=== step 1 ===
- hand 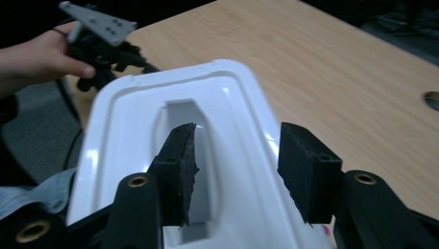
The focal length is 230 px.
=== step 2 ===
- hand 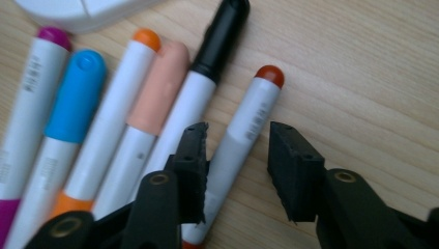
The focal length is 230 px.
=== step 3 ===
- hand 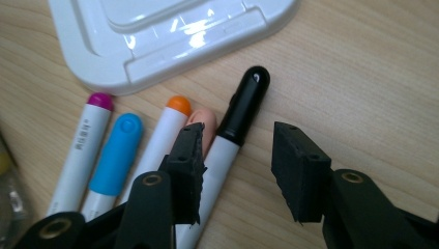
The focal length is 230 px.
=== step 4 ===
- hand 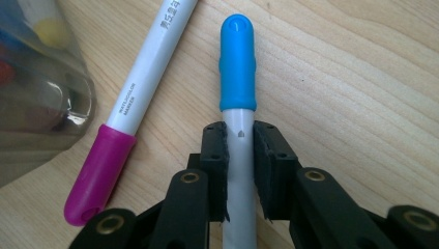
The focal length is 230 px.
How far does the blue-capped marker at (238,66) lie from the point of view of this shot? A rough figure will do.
0.09 m
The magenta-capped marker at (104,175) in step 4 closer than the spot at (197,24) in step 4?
yes
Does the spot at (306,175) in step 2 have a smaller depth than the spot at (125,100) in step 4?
yes
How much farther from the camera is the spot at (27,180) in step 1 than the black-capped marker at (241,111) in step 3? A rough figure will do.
0.36 m
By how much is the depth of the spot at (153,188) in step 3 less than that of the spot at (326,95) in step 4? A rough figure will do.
0.05 m
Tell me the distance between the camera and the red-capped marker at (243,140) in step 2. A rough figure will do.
0.10 m
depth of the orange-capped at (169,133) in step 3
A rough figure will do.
0.13 m
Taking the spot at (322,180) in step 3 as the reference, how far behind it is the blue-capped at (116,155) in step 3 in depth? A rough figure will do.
0.06 m
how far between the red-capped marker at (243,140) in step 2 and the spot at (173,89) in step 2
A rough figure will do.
0.04 m
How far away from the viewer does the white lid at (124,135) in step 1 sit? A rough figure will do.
0.30 m
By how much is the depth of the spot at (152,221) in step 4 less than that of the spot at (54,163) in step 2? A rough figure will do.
0.05 m
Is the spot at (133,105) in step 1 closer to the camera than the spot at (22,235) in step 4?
no
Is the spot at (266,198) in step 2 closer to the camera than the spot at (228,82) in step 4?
no
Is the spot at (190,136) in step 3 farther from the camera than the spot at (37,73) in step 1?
no
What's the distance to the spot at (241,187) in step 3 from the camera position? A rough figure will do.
0.13 m
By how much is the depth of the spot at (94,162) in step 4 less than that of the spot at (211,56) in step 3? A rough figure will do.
0.04 m
